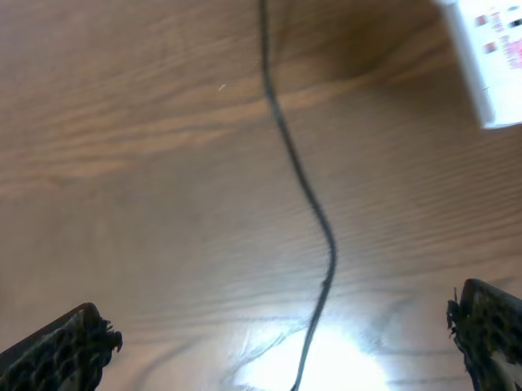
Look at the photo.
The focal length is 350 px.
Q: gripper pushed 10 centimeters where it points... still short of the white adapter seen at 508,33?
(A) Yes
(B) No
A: A
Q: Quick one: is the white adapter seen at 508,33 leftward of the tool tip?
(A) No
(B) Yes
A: A
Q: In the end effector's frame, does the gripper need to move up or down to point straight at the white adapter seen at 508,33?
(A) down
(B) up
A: B
